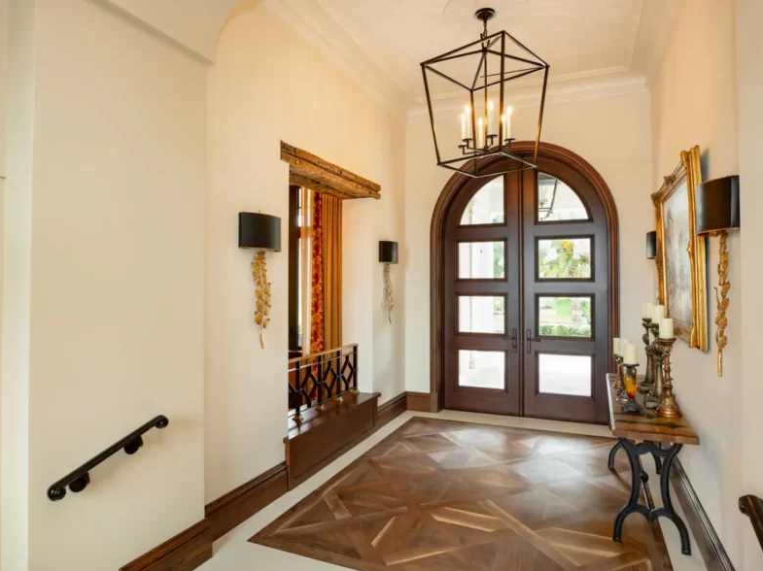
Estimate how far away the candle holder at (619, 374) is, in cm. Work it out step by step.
Edge pixels: (616, 354), (620, 400)
True size ≈ 33.7 cm
Apparent size = sqrt((620 - 616)^2 + (400 - 354)^2) = 46 px
Focal length ≈ 480 px
Depth = focal length * true size / apparent size = 480 * 33.7 / 46 = 351.7 cm
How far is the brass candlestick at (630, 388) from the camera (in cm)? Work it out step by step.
Edge pixels: (632, 364), (632, 413)
True size ≈ 31.5 cm
Apparent size = 413 - 364 = 49 px
Depth = focal length * true size / apparent size = 480 * 31.5 / 49 = 308.6 cm
